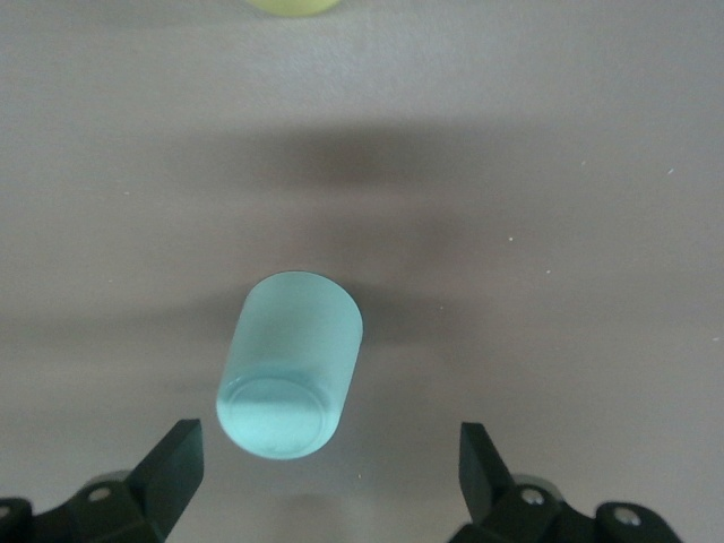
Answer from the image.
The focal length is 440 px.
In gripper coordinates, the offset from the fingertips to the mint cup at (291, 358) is 2 centimetres left, 2 centimetres up and 3 centimetres forward.
